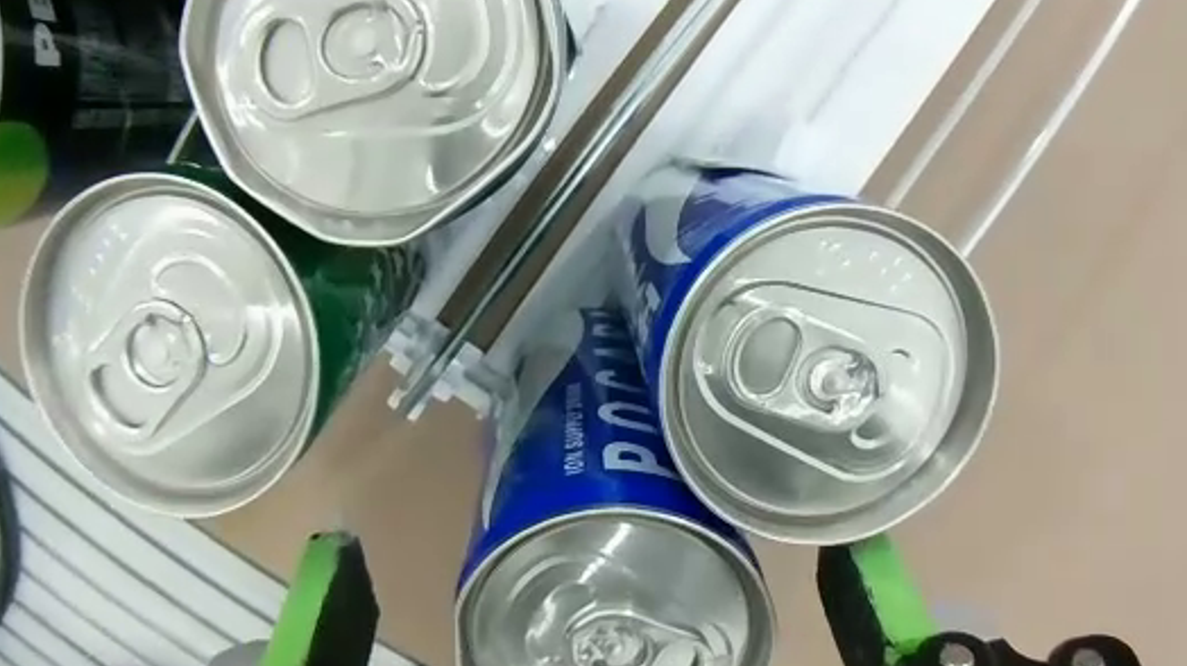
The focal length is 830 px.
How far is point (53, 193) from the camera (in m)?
0.124
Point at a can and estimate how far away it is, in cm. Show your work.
Location: (818, 336)
Endpoints: (741, 523), (839, 198)
Size in the image = sqrt((839 - 741)^2 + (523 - 198)^2) = 339 px
Physical size ≈ 4.8 cm
Distance = focal length * physical size / size in the image = 830 * 4.8 / 339 = 11.8 cm
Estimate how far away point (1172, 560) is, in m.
0.309
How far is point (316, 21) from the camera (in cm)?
9.4
